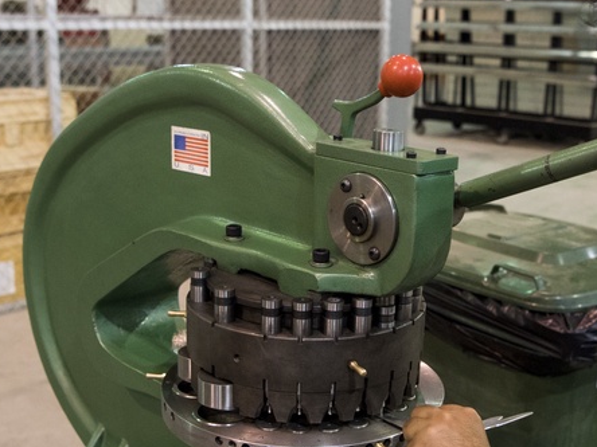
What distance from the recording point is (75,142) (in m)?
1.43

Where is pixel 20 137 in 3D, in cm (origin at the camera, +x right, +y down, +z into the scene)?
(-128, -40, 442)

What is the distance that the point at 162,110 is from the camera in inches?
51.1

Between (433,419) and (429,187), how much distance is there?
11.3 inches

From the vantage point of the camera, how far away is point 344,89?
19.8 ft

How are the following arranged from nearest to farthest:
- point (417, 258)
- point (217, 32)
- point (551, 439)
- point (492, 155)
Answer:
point (417, 258) → point (551, 439) → point (217, 32) → point (492, 155)

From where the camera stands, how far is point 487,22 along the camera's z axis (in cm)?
876

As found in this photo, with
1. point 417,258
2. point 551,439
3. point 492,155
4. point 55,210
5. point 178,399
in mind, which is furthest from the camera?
point 492,155

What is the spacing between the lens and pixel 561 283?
1.80 metres

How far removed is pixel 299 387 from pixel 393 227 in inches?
9.7

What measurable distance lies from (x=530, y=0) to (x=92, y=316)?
7463 mm

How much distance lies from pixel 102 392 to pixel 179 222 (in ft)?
1.32

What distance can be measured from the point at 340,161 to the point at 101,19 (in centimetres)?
349

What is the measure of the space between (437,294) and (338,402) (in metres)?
0.77

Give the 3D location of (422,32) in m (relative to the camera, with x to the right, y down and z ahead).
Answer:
(1.32, -2.01, 9.66)

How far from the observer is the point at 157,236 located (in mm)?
1316

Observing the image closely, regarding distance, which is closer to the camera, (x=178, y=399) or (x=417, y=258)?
(x=417, y=258)

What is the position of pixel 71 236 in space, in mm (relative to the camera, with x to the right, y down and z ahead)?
(-360, 22, 1506)

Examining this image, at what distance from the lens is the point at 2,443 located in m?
3.09

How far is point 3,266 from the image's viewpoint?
4.42 meters

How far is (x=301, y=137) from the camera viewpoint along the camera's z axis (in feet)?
3.73

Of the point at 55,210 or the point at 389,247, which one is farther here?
the point at 55,210
